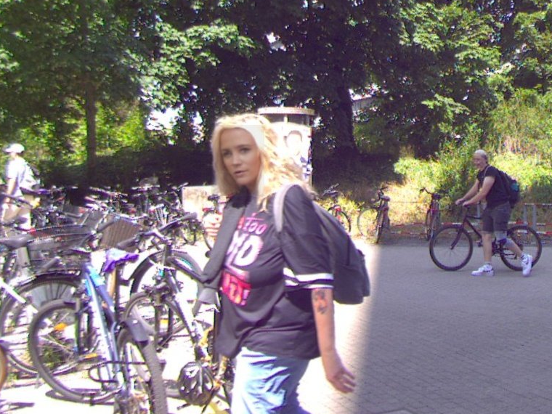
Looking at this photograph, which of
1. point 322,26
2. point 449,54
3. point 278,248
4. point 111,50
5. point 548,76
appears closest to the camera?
point 278,248

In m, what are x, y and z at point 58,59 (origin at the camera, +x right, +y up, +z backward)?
(-3.79, 2.51, -13.13)

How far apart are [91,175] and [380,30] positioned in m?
8.71

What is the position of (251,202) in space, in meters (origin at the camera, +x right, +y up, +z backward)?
(-0.09, 0.02, -2.89)

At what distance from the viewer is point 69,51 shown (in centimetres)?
1357

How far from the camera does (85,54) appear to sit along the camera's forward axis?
44.3ft

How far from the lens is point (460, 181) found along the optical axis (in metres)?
16.9

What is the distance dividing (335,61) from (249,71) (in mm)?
2158

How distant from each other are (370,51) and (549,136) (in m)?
5.59

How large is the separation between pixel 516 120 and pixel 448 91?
7.31 feet

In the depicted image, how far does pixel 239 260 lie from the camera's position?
9.24ft

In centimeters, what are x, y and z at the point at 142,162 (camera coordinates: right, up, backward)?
(-366, 121, -2069)

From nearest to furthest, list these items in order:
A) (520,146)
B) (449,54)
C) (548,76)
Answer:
1. (449,54)
2. (520,146)
3. (548,76)

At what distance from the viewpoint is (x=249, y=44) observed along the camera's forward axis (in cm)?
1565

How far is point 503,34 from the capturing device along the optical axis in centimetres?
2735

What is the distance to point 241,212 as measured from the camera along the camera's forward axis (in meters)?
2.92

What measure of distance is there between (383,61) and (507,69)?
10.9 m

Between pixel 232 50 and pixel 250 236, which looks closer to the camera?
pixel 250 236

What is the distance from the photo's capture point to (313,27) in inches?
713

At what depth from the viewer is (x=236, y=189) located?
113 inches

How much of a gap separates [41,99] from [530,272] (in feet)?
39.3

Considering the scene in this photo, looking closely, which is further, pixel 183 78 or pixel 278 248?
pixel 183 78

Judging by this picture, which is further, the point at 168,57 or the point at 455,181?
the point at 455,181
